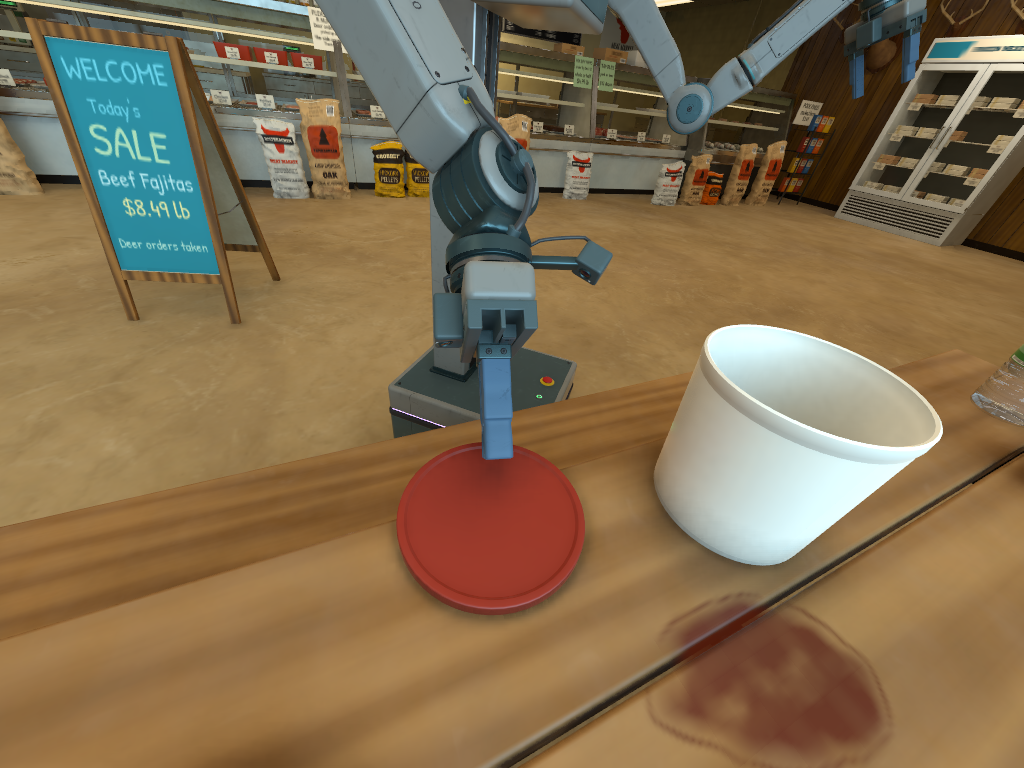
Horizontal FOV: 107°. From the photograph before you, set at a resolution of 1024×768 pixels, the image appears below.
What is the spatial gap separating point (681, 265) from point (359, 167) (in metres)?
3.390

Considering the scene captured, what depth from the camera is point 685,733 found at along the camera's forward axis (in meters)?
0.192

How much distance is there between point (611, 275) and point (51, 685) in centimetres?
301.6

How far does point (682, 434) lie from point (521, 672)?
0.588 ft

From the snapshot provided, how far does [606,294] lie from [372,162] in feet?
10.178

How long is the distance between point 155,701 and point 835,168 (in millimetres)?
8973

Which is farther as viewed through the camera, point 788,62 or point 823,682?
point 788,62

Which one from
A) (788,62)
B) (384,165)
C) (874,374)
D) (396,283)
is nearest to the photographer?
(874,374)

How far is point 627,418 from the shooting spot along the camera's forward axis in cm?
85.0

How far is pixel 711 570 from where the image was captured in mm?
264

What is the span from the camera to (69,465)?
44.62 inches

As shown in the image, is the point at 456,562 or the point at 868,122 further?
the point at 868,122

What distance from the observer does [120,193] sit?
5.127ft

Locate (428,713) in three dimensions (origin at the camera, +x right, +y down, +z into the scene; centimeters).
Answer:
(-4.1, 16.3, 18.9)

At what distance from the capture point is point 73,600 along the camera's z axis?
18.45 inches

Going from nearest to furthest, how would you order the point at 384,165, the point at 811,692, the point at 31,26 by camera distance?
the point at 811,692
the point at 31,26
the point at 384,165

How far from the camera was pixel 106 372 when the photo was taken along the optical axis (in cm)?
146.9

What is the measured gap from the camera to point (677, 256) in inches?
134.92

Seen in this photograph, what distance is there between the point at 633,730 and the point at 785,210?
7.671 metres

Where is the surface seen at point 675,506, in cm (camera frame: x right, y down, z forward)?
(12.3, 9.2, 28.6)

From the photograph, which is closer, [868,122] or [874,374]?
[874,374]

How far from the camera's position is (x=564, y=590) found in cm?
24.3

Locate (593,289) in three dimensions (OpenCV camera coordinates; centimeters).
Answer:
(56.0, -65.0, 261.9)
